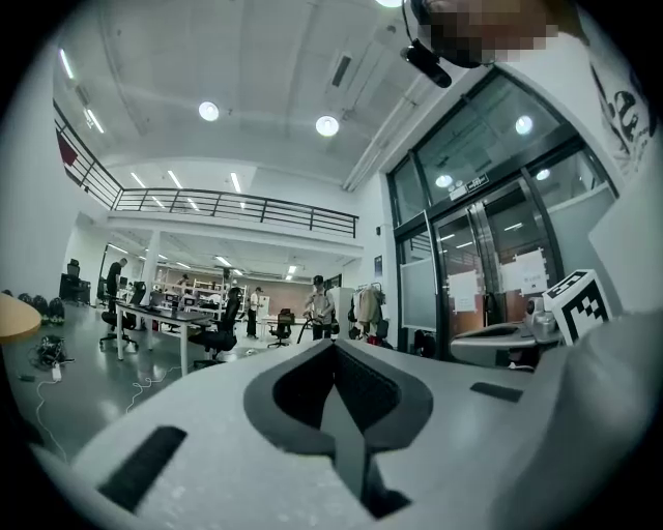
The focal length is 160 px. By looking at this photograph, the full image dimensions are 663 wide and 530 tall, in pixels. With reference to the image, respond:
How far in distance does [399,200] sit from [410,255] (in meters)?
1.499

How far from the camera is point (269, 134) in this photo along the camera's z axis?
365.3 cm

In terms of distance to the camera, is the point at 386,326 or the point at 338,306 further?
the point at 338,306

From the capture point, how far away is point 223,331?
5.540 ft

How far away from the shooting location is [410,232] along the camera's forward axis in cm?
301.7

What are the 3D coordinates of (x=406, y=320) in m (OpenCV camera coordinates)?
(1.505, 1.117, 2.842)

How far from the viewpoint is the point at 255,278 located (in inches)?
239.62

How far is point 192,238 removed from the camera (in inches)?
124.77

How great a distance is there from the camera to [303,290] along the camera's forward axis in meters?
6.095

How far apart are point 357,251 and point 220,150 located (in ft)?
16.793

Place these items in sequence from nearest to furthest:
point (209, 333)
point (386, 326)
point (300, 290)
point (209, 333) < point (386, 326) < point (300, 290)

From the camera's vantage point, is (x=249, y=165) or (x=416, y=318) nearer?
(x=416, y=318)

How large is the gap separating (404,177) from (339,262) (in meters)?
3.102

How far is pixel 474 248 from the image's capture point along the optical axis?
171.5cm

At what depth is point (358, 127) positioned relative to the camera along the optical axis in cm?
320.4

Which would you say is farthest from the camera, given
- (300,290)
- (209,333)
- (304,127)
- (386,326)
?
(300,290)

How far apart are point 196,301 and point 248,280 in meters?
3.181

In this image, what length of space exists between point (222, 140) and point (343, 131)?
358.0 cm

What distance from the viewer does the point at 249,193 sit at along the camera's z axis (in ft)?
12.680

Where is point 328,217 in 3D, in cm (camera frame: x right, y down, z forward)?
(-6.1, -134.5, 438.7)

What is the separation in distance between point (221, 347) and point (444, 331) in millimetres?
3176

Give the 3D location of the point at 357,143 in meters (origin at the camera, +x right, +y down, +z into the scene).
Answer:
(0.772, -3.489, 3.798)

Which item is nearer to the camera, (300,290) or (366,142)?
(366,142)
